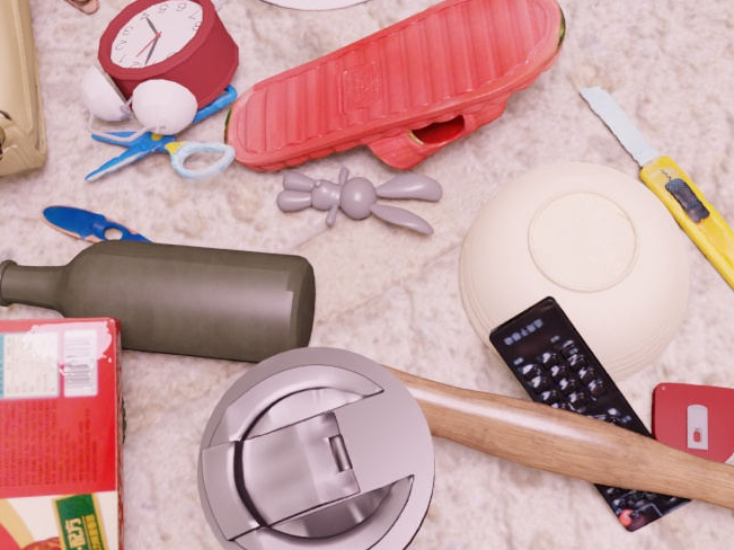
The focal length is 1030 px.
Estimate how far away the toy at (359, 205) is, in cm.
71.1
